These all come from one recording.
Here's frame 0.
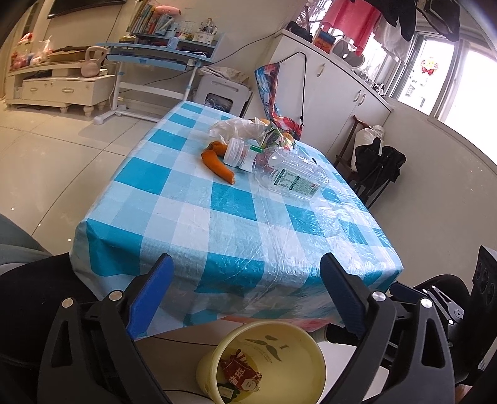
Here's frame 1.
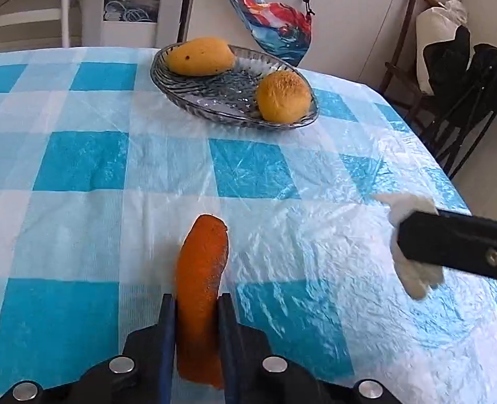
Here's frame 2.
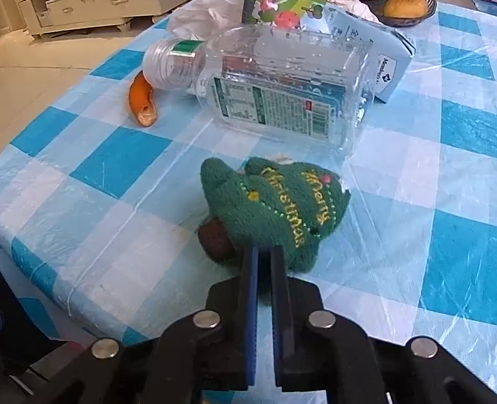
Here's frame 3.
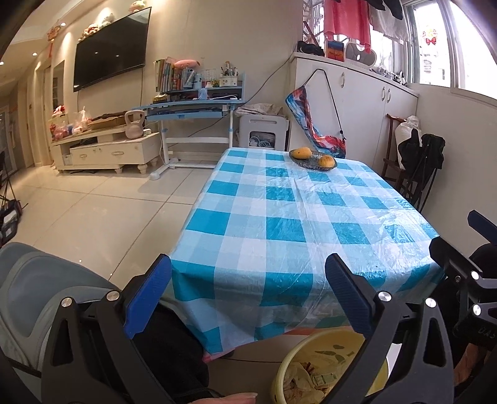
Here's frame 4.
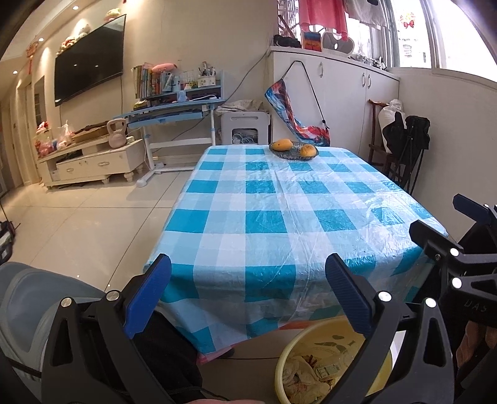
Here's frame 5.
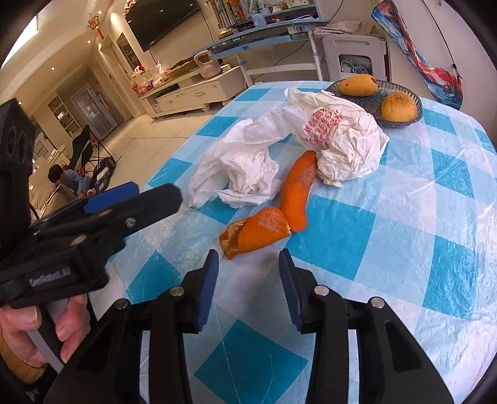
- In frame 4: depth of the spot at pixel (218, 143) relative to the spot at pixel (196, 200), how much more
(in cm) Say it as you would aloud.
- one hundred sixteen centimetres
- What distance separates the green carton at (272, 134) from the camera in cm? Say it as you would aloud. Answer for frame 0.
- thirty centimetres
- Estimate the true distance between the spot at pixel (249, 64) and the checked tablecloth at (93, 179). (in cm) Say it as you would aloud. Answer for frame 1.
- twenty-one centimetres
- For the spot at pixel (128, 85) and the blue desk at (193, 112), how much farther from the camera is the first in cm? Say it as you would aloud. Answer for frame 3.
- twenty-seven centimetres
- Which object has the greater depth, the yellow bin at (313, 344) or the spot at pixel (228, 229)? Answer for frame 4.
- the yellow bin at (313, 344)
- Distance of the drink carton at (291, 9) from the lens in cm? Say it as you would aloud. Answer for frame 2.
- nineteen centimetres
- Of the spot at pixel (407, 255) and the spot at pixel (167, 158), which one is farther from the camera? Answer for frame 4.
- the spot at pixel (167, 158)
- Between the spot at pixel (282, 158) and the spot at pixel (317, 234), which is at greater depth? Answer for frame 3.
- the spot at pixel (282, 158)
